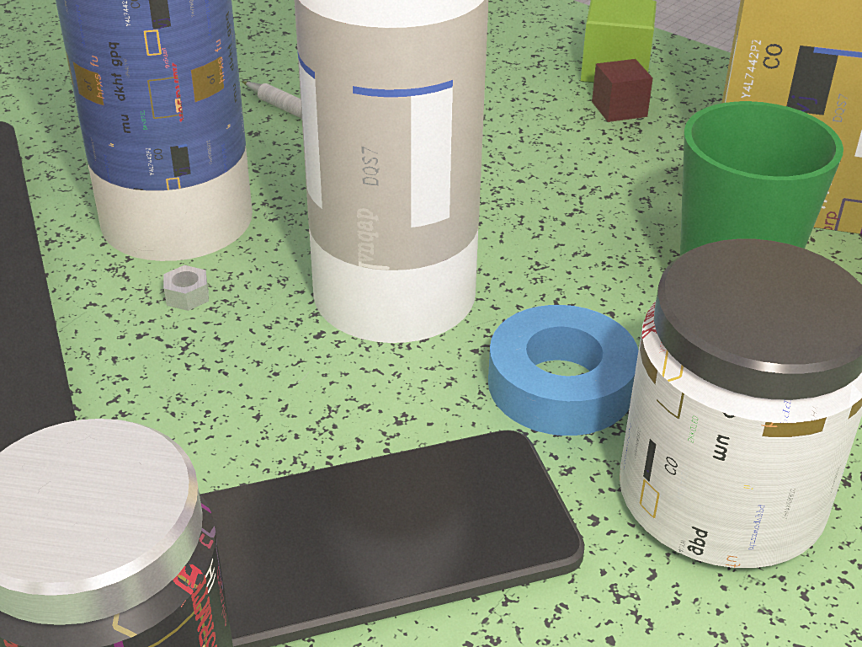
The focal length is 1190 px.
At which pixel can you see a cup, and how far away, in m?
(756,151), 0.535 m

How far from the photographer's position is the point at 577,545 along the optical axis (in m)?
0.43

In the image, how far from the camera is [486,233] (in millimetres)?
597

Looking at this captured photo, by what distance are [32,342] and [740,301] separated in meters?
0.30

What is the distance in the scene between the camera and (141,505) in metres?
0.29

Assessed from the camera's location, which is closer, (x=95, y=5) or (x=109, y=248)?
(x=95, y=5)

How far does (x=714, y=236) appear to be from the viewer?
50.6cm

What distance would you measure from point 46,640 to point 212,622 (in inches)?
1.81

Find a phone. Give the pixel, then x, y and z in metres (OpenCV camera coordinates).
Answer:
(388, 537), at (-0.015, 0.077, 0.432)

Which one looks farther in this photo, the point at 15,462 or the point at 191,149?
the point at 191,149

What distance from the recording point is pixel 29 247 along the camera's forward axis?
1.848 ft

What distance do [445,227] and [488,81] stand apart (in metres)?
0.25

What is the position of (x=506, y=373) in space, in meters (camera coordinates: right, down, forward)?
(0.031, 0.020, 0.486)

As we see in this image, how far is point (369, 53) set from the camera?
44.3 cm

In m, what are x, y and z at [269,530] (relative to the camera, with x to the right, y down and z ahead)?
(-0.059, 0.075, 0.434)

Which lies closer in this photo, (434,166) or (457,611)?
(457,611)

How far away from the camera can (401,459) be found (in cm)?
46.2

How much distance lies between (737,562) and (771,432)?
0.210 ft

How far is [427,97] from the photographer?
45.7 centimetres
